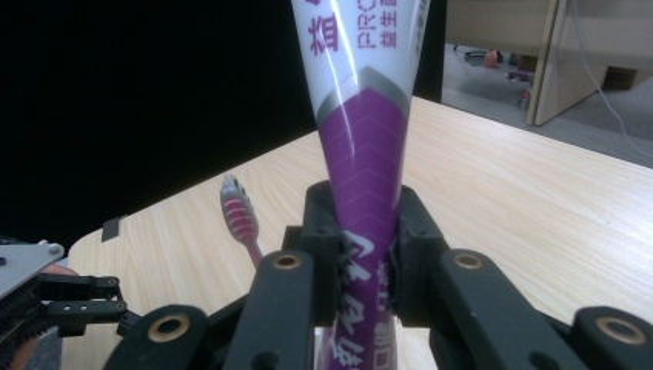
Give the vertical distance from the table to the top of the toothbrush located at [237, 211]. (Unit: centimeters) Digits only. 18.5
